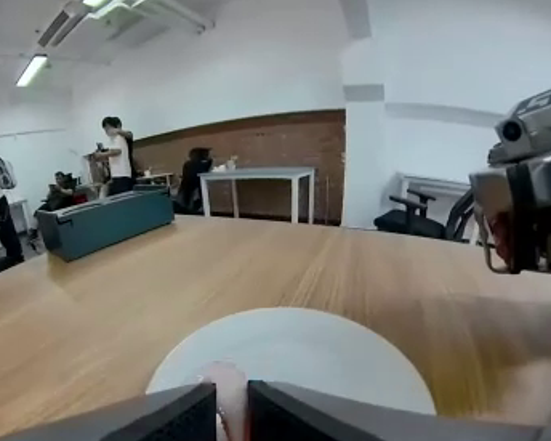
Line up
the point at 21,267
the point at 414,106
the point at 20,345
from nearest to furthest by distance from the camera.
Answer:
the point at 20,345 < the point at 21,267 < the point at 414,106

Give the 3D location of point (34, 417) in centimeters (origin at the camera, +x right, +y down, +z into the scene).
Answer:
(-14.0, 11.3, 6.9)

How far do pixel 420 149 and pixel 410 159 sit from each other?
14.5 cm

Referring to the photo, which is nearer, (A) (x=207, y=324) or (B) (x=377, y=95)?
(A) (x=207, y=324)

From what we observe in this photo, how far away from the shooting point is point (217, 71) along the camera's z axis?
3.114 meters

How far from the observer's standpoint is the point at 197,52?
3.111m

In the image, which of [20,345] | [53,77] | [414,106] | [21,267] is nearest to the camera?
[20,345]

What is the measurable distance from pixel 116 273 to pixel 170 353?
18.9 centimetres

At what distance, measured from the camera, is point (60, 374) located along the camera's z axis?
106 millimetres

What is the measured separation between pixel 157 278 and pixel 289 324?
0.173 metres

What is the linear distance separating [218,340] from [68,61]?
5834 mm

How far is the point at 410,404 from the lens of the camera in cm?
10.3

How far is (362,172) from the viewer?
8.874ft

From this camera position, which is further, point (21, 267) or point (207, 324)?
point (21, 267)

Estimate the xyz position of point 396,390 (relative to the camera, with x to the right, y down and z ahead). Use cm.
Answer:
(7.3, 9.2, 11.4)

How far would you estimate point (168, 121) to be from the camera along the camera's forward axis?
3608mm

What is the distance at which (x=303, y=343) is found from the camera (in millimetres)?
151

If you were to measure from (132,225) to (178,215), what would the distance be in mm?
166

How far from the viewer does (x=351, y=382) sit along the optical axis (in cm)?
12.2

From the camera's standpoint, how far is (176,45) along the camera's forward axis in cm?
316.9

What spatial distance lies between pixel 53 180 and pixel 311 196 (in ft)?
17.424

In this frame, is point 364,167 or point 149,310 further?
point 364,167

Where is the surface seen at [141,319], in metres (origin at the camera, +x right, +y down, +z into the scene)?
(-0.115, 0.085, 0.177)
